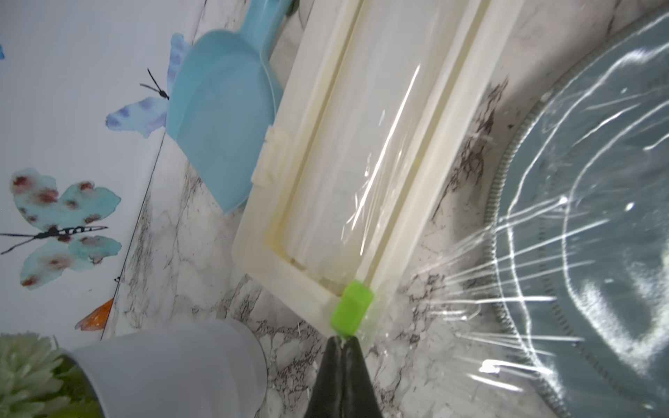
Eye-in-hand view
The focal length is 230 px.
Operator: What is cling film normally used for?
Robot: It is used to cover or wrap food to keep it fresh.
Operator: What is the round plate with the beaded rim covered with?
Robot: Clear plastic wrap
Operator: How do the green slider near <352, 307> and the point at <573, 38> compare, which is closer to the camera?
Robot: the green slider near <352, 307>
Operator: Distance from the point at <272, 14> to the point at <381, 395>? In meters, please.
Robot: 0.28 meters
Operator: Under 0.07 meters from the camera, the point at <517, 291>? (yes/no)
Robot: no
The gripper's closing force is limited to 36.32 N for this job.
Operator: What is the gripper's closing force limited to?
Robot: The closing force is limited to 36.32 N.
Operator: From this vantage point, how far off is the point at <128, 273>? In meters, please.
Robot: 0.33 meters
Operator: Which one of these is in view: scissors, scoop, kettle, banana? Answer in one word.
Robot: Scoop
